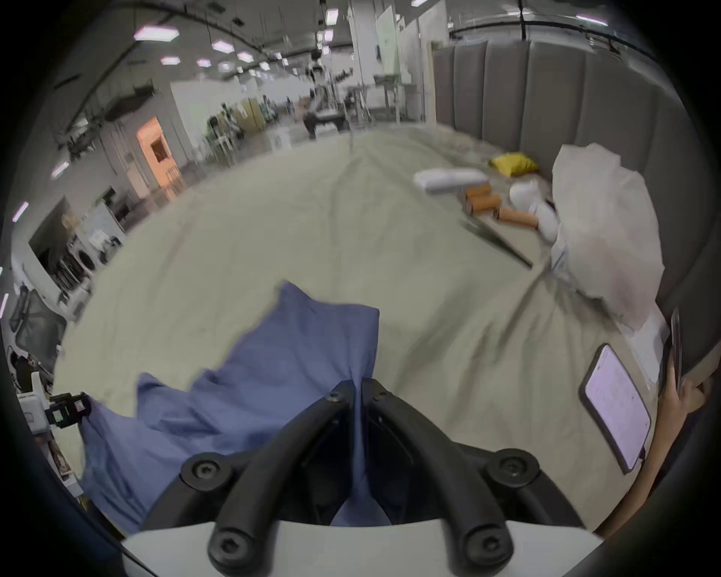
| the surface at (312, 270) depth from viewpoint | 25.4 cm |
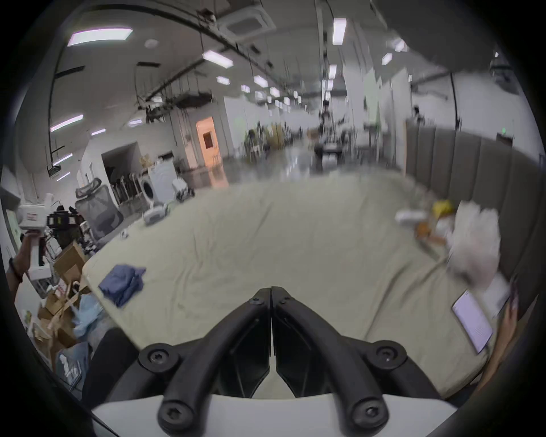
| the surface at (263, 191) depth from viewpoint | 97.8 cm |
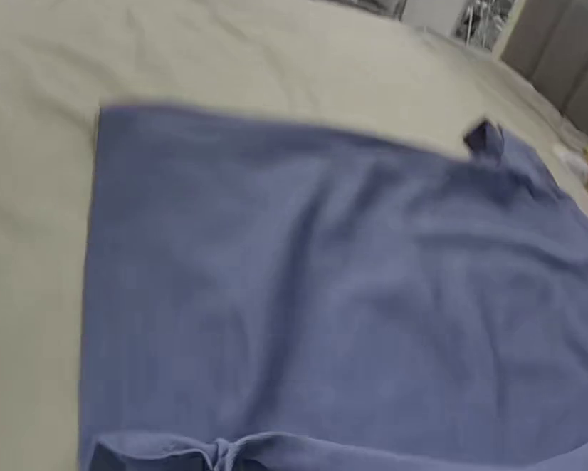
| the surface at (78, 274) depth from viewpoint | 23.1 cm |
